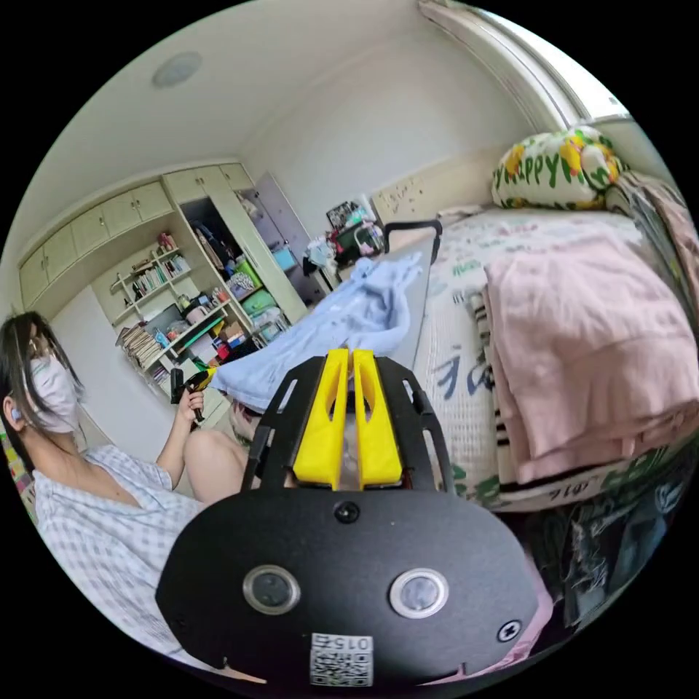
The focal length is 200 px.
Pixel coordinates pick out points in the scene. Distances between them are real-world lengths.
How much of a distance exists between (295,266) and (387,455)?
3.32 metres

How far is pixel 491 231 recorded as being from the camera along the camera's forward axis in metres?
0.71

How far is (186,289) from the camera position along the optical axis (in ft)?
6.82

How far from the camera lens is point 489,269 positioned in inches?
12.55

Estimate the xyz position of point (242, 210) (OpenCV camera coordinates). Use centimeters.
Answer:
(-147.4, -195.3, 216.2)

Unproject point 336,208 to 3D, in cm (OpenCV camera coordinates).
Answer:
(-19.1, -183.4, 221.8)

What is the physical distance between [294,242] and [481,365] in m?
3.18

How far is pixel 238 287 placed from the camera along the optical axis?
2.20 meters

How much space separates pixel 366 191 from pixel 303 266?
3.867 feet

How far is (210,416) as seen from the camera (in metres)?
1.83

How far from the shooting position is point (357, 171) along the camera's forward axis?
1817 millimetres

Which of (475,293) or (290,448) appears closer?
(290,448)

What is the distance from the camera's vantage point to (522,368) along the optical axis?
0.17 metres

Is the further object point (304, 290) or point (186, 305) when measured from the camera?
point (304, 290)

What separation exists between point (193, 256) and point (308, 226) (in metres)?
1.58

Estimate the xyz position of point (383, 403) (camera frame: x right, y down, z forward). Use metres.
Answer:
(0.013, 0.021, 0.083)

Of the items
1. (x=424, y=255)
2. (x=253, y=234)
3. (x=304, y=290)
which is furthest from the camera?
(x=304, y=290)

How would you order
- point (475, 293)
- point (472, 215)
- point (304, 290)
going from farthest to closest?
point (304, 290), point (472, 215), point (475, 293)

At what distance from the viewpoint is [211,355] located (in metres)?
2.11

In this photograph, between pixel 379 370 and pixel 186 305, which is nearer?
pixel 379 370

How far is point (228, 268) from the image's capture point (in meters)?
2.14

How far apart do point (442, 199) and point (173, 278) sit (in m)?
3.18

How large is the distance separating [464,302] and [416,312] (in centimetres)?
10.4
